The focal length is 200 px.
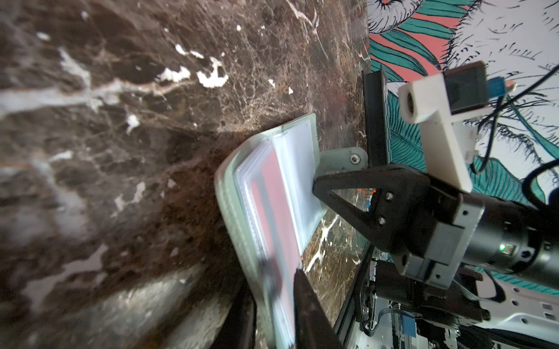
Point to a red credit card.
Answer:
(280,196)

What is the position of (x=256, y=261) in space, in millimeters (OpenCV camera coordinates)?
(-7, 35, 80)

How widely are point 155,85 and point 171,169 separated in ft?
0.11

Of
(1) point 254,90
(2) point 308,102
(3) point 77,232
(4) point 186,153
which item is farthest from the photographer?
(2) point 308,102

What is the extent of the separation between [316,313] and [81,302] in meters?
0.08

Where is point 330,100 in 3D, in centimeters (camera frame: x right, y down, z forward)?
(7.5, -8.4, 25.9)

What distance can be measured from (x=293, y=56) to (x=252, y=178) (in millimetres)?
141

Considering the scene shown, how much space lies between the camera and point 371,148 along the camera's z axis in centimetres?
44.7

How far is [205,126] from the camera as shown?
102 mm

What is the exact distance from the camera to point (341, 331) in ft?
0.86

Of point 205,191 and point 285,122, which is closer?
point 205,191

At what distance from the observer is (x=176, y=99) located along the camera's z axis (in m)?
0.09

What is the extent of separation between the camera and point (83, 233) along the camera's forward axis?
0.207 feet

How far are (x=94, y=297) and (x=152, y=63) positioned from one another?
0.08 m

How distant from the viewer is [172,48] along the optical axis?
8.9 centimetres

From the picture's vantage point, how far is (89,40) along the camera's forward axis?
2.60 inches

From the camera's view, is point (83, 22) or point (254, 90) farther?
point (254, 90)

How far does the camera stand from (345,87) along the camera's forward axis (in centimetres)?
32.4
